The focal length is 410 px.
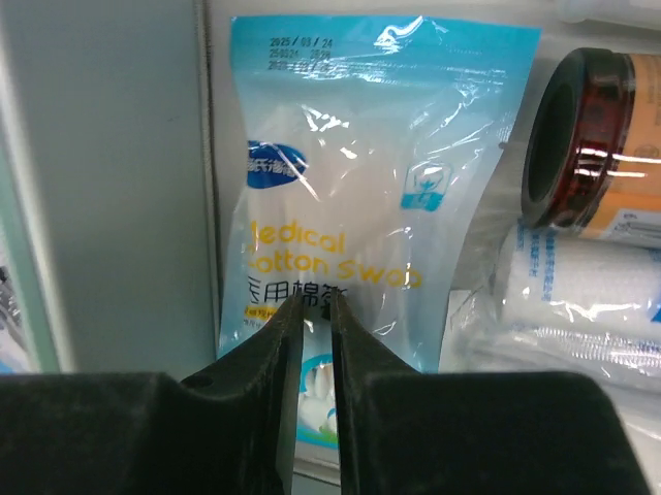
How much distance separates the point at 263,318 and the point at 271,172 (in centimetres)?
5.2

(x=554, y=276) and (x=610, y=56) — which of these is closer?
(x=610, y=56)

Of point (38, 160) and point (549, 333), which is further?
point (549, 333)

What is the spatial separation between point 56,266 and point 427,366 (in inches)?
4.65

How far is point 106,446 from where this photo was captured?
0.100ft

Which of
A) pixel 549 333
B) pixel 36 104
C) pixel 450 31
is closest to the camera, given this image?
pixel 36 104

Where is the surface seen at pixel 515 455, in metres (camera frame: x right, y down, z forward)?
(0.014, 0.015, 0.030)

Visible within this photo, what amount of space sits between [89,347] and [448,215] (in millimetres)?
111

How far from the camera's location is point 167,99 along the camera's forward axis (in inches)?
5.04

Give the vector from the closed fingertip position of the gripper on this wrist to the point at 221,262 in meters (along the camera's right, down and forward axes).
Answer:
(-0.043, -0.014, 0.028)

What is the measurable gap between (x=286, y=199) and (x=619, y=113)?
0.09 metres

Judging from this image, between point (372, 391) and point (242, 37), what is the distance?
0.12 meters

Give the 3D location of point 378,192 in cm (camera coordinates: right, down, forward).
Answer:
(1.4, -1.8, 12.7)

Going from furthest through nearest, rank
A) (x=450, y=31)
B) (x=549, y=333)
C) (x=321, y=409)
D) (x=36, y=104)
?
(x=321, y=409) → (x=549, y=333) → (x=450, y=31) → (x=36, y=104)

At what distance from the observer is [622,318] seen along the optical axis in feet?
0.36

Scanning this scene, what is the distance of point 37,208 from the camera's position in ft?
0.30

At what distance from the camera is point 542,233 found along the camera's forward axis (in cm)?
11.6

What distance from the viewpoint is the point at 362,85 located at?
11.9cm

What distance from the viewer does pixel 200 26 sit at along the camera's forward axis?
139 millimetres

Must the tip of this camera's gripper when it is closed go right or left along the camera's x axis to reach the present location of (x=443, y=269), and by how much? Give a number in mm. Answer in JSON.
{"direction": "right", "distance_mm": 42}

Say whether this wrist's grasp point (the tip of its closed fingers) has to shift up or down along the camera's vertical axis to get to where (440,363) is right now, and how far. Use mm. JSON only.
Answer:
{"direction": "down", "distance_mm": 22}

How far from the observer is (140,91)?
11.6cm

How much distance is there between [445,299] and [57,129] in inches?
4.73

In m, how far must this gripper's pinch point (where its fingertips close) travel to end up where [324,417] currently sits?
0.05

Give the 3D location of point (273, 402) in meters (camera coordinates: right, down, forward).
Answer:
(-0.011, 0.029, 0.077)

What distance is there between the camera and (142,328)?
0.13 m

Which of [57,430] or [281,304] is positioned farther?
[281,304]
